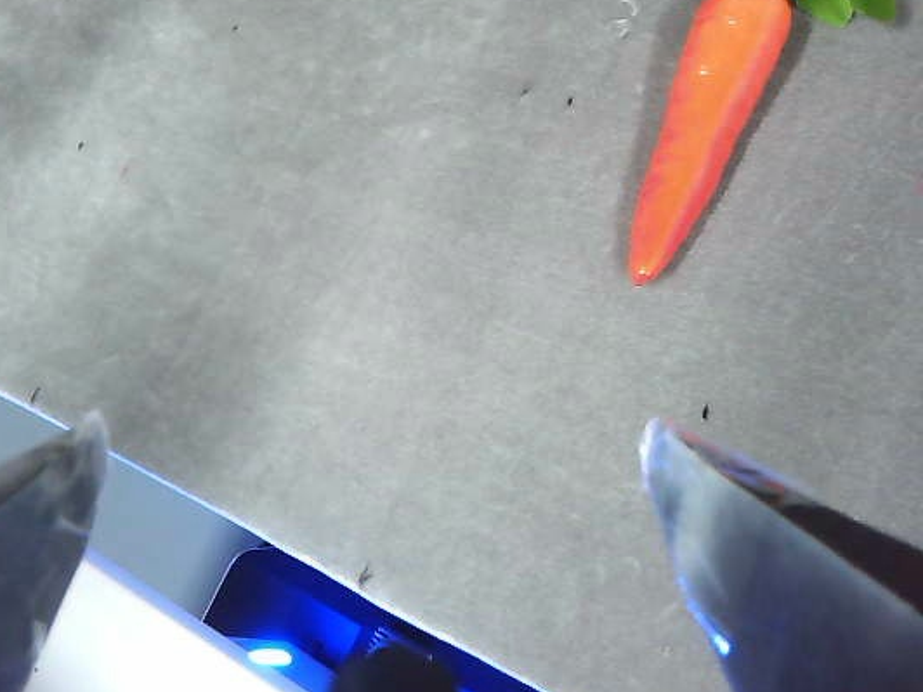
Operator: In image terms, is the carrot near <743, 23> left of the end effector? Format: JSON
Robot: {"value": false}
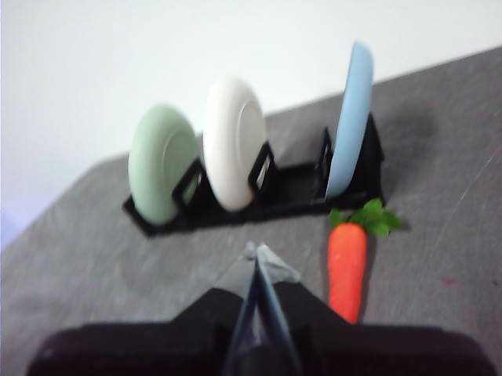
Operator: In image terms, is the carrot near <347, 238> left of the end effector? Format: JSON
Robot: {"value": false}
